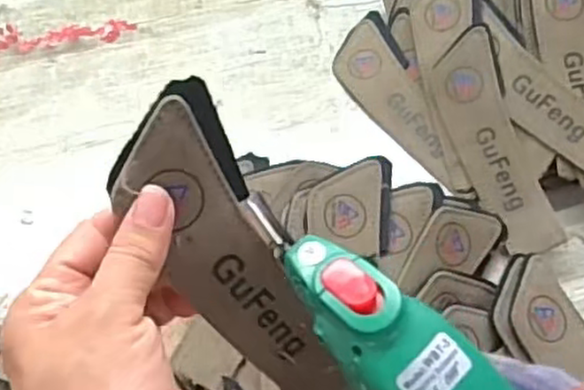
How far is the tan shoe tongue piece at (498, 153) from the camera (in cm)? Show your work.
Endpoints: (454, 43), (533, 254)
Physical size ≈ 14.8 cm
Apparent size = sqrt((533 - 454)^2 + (254 - 43)^2) = 225 px
Focal length ≈ 710 px
Depth = focal length * physical size / apparent size = 710 * 14.8 / 225 = 46.7 cm
